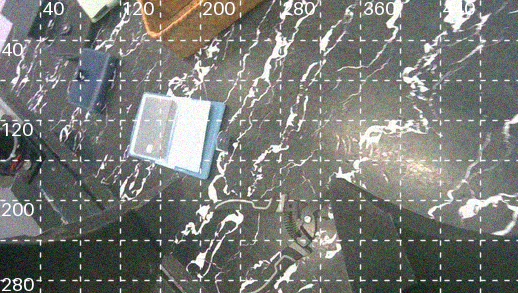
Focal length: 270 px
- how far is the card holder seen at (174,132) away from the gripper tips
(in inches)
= 9.9
